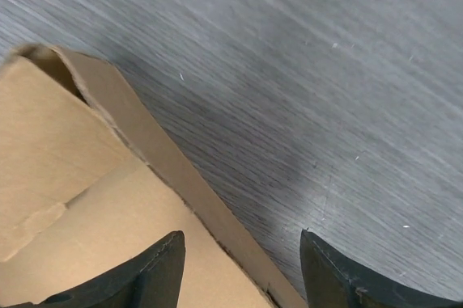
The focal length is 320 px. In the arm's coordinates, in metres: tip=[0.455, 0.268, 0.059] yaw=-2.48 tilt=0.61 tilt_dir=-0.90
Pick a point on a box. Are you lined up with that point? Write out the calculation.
Box: at (91, 182)
Going straight down, the gripper lands at: (241, 208)
Error right in the picture ≈ -0.075 m
Error up in the picture ≈ 0.023 m
Picture right, in the arm's axes = (cos(yaw), sin(yaw)) = (cos(-2.48), sin(-2.48)) = (-0.789, -0.614)
Picture up, in the arm's axes = (-sin(yaw), cos(yaw)) = (0.614, -0.789)
Move = error right × picture right + error up × picture up = -0.075 × (-0.789, -0.614) + 0.023 × (0.614, -0.789) = (0.073, 0.028) m
Target = tip + move = (0.455, 0.268) + (0.073, 0.028) = (0.528, 0.296) m
Distance to move = √(0.073² + 0.028²) = 0.078 m
Lined up (within 0.02 m)? 0.078 ≥ 0.02, so no
